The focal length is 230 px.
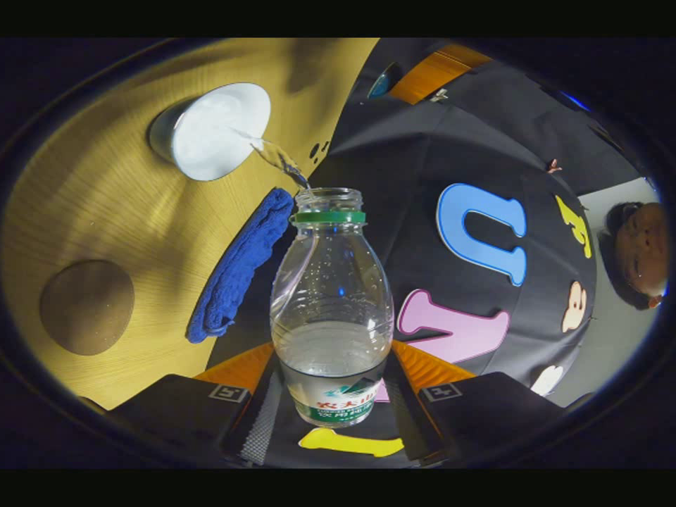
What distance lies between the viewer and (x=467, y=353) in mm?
458

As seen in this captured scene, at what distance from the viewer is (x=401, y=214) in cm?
57.0

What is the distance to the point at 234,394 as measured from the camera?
68 millimetres

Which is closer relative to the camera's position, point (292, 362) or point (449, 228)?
point (292, 362)

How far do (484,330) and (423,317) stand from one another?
0.20 meters

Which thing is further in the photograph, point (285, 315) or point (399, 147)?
point (399, 147)

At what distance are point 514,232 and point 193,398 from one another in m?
0.80

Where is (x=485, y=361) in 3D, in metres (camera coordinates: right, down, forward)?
(0.407, 0.331, 0.449)

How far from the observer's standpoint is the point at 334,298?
0.323ft

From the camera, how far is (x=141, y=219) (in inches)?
4.36

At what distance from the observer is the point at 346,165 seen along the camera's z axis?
0.59 m

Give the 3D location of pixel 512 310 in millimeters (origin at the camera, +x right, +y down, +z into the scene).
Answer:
(509, 181, 489)

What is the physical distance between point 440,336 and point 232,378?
1.695ft

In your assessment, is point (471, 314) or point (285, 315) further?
point (471, 314)

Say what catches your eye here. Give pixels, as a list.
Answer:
- pale wooden table (92, 204)
- green neck ring (331, 217)
- white round teacup (212, 130)

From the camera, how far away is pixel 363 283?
10.3 cm

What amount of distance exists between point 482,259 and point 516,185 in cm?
31.6

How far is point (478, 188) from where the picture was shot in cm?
54.2
